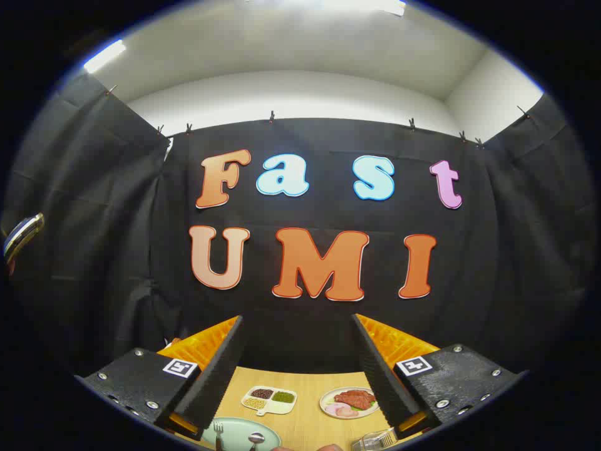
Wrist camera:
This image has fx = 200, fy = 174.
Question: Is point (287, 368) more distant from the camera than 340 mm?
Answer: yes

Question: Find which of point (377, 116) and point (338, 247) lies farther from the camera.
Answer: point (377, 116)

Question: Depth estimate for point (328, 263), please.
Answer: 748 mm

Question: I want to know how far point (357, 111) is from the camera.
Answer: 898 mm

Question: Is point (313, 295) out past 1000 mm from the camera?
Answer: no

